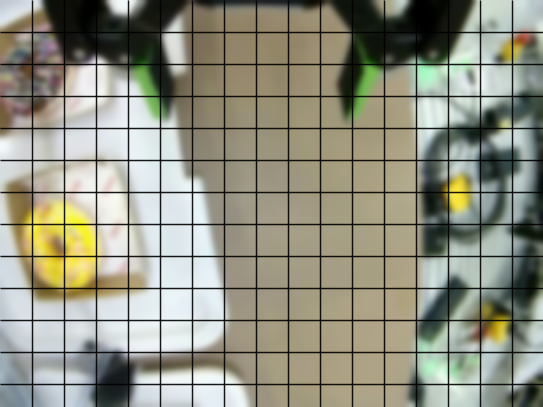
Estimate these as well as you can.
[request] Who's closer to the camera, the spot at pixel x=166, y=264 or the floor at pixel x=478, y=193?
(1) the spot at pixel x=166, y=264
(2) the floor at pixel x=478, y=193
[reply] (1) the spot at pixel x=166, y=264
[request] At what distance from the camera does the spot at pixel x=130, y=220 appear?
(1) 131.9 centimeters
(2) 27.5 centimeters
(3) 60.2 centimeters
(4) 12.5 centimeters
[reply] (2) 27.5 centimeters
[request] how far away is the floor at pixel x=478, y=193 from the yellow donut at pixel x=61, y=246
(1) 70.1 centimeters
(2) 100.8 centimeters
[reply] (1) 70.1 centimeters
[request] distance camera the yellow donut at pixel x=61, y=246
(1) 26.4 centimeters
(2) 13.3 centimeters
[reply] (1) 26.4 centimeters
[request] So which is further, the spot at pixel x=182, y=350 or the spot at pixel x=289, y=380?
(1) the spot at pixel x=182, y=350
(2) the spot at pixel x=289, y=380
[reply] (2) the spot at pixel x=289, y=380
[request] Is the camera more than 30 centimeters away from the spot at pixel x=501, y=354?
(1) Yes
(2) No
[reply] (1) Yes
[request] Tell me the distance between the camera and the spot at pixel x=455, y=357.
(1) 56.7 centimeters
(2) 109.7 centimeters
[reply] (1) 56.7 centimeters
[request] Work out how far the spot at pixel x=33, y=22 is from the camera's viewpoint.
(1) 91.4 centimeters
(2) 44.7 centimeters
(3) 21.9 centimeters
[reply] (3) 21.9 centimeters
